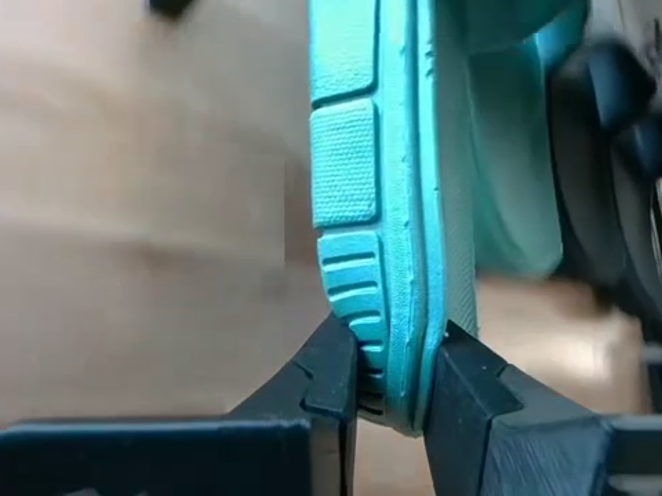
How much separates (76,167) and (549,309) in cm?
26.7

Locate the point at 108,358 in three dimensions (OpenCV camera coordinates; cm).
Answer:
(-5.5, 2.8, 11.3)

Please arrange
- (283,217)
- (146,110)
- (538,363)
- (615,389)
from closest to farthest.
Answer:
(146,110) → (283,217) → (538,363) → (615,389)

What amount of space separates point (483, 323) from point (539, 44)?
6.73 inches

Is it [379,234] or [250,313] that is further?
[250,313]

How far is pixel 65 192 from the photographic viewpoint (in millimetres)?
115

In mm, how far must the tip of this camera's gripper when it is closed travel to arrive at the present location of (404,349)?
27

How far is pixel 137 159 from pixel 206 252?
0.107 feet

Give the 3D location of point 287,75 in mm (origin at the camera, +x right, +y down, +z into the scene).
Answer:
(-16, -66, 173)

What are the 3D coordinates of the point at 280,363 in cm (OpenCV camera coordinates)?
(-1.6, 3.7, 14.4)

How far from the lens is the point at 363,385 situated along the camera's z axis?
0.086m

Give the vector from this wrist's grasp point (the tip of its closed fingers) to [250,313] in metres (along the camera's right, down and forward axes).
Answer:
(-0.040, 0.001, 0.032)

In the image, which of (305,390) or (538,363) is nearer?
(305,390)

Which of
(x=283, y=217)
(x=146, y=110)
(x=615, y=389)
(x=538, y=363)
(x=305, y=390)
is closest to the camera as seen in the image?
(x=305, y=390)

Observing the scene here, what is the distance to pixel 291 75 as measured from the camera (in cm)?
17.4

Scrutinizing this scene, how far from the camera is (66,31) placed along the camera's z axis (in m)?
0.123

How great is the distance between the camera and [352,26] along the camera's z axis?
85mm

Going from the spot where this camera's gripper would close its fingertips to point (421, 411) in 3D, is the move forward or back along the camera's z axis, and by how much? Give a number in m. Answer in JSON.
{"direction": "back", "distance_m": 0.024}

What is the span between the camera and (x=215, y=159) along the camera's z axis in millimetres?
144

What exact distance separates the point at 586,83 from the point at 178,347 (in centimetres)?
31.8

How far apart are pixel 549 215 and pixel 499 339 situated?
0.237 ft

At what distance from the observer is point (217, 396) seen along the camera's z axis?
12.8 cm

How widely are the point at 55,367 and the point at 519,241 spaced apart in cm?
18.7

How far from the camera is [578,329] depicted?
30.1 centimetres

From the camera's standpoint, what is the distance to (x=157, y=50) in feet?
0.457

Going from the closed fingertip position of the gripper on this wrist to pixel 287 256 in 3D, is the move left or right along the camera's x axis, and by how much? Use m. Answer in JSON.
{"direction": "left", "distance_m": 0.030}
